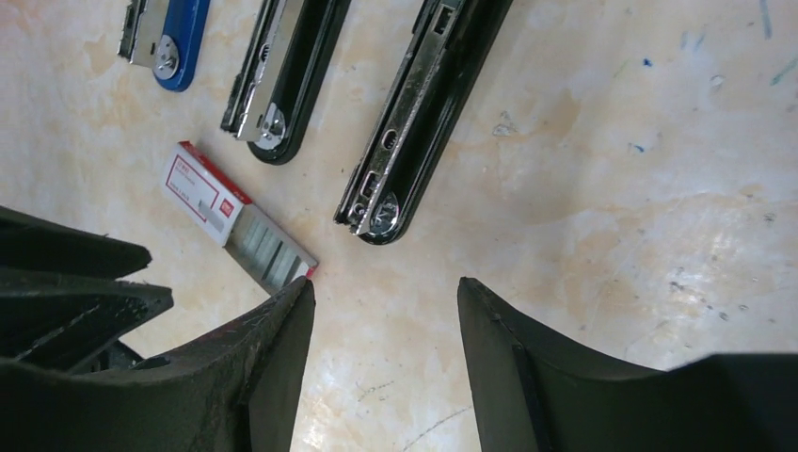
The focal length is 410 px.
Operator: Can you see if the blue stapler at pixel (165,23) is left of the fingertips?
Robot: yes
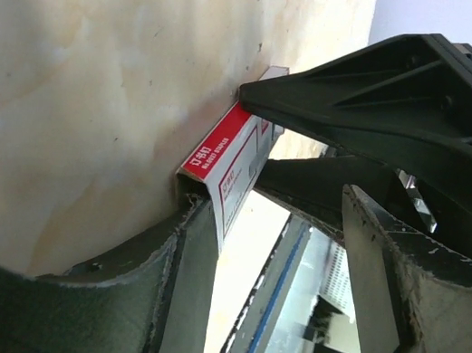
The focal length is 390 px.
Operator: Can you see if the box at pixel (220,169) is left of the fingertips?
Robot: yes
